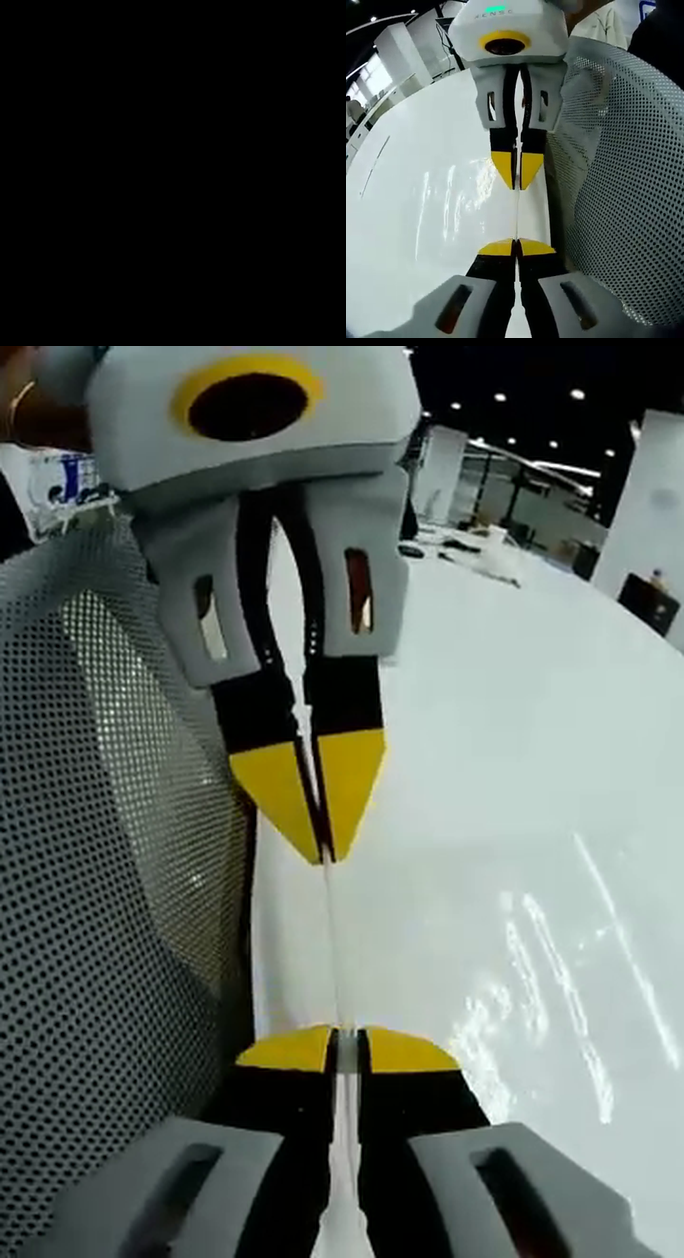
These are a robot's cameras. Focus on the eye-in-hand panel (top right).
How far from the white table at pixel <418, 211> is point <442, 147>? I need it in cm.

14.7

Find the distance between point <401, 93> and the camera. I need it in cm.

216.5

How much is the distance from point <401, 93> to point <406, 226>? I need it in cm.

341.9

